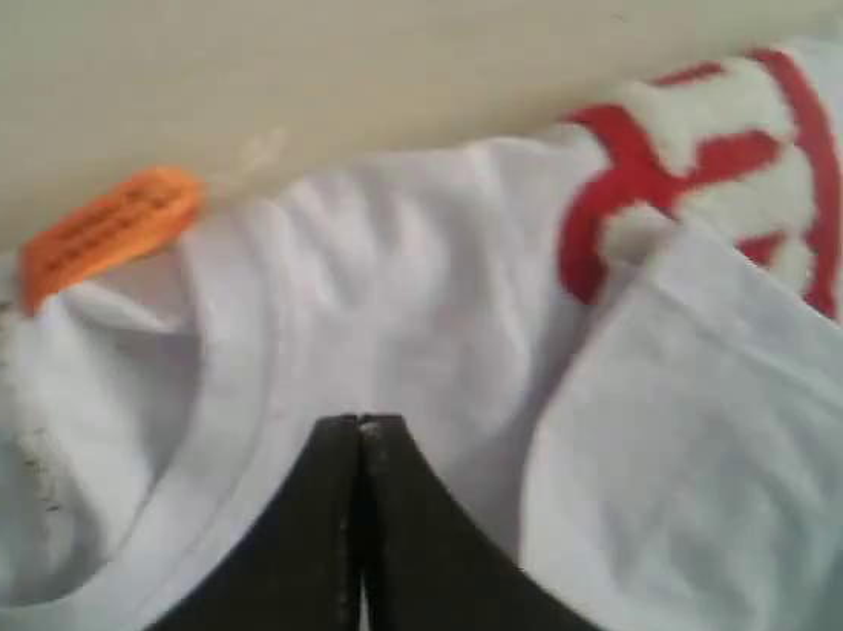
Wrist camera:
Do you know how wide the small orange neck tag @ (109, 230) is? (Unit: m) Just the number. 0.017
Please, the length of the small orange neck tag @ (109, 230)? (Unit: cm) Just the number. 4.8
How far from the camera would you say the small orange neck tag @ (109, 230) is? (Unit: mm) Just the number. 181
